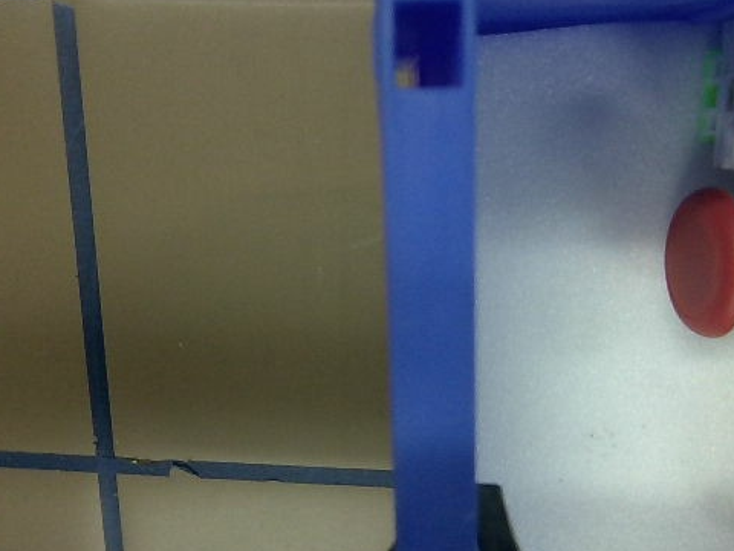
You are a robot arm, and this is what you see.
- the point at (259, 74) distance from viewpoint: 13 inches
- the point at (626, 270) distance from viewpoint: 11 inches
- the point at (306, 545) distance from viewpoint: 15 inches
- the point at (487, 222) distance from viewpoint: 11 inches
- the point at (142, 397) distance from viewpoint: 15 inches
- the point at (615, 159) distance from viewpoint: 11 inches
